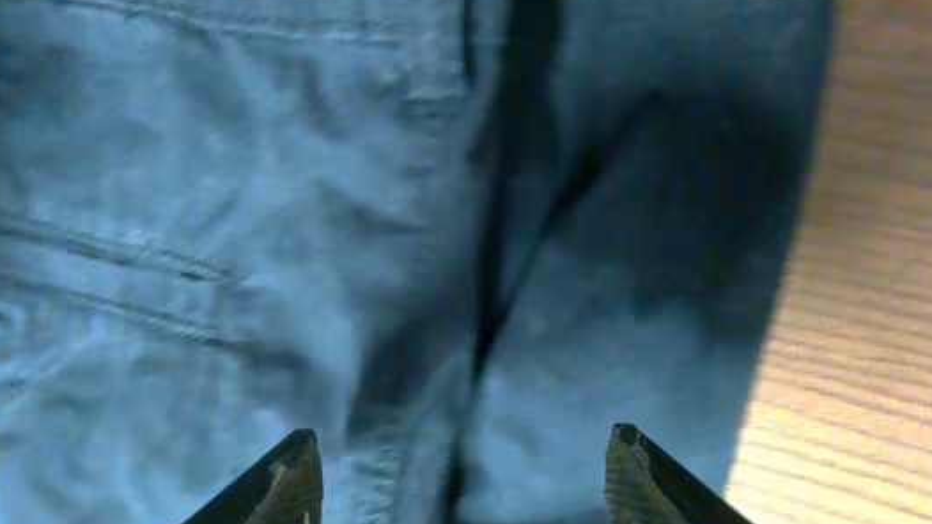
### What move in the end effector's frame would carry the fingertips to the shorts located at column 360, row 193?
left by 1.0 inches; up by 1.0 inches; forward by 2.7 inches

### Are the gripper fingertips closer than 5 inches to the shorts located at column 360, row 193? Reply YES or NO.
YES

